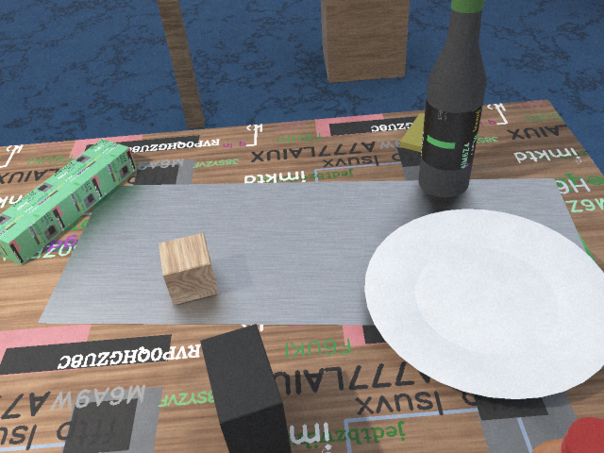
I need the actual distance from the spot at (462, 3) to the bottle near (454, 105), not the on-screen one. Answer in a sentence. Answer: The direct distance between the spot at (462, 3) and the bottle near (454, 105) works out to 100 mm.
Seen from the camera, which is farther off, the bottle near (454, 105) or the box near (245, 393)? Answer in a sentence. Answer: Comparing the bottle near (454, 105) with the box near (245, 393), the object at greater depth is the bottle.
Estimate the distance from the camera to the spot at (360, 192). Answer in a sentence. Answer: The spot at (360, 192) sits 681 mm from the camera.
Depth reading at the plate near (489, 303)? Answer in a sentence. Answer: From where the picture was taken, the plate near (489, 303) is about 540 mm away.
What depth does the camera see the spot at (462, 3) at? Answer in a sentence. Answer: From where the picture was taken, the spot at (462, 3) is about 524 mm away.
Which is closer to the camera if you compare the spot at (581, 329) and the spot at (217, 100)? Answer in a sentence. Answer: From the camera's viewpoint, the closer of the spot at (581, 329) and the spot at (217, 100) is the spot at (581, 329).
